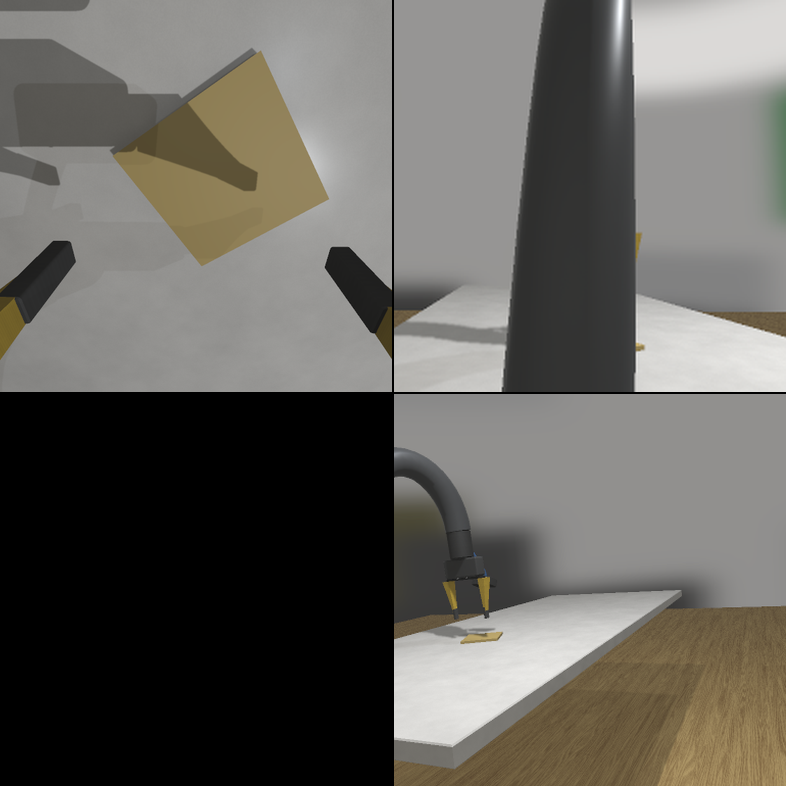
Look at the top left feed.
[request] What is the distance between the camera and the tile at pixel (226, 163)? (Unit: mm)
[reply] Its depth is about 134 millimeters.
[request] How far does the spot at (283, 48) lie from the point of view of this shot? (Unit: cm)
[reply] 11.8 centimeters or so.
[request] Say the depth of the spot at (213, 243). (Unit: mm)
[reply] The spot at (213, 243) sits about 156 millimeters away.
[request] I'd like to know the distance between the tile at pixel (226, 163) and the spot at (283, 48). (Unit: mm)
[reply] Approximately 66 millimeters.
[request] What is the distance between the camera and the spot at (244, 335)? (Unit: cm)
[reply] Approximately 20.2 centimeters.
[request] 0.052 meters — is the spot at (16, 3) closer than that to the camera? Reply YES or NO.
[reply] NO
